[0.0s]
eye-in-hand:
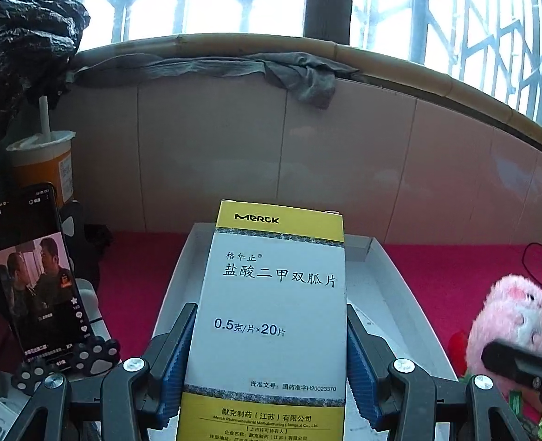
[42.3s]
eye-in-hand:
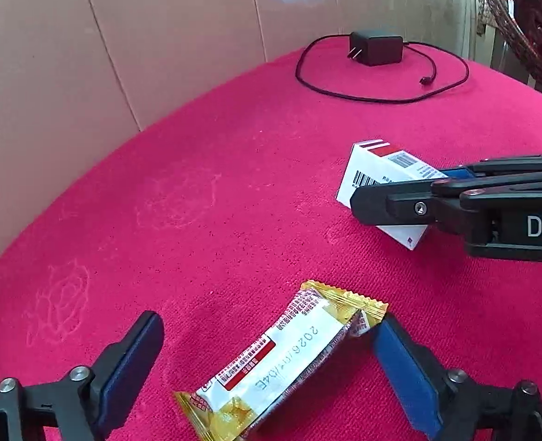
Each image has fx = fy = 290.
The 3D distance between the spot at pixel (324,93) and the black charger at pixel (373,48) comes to 0.123 metres.
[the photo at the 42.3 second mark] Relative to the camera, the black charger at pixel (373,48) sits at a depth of 0.298 metres.
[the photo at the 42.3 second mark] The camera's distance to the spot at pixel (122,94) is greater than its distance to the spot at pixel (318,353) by 0.143 metres.
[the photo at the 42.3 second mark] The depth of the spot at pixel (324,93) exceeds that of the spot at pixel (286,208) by 0.097 metres.
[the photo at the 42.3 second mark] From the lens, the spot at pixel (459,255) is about 0.132 metres away.
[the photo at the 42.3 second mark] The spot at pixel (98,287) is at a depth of 0.147 metres.
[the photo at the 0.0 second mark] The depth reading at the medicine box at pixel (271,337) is 0.090 metres.
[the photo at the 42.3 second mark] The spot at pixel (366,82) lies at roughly 0.280 metres from the camera.
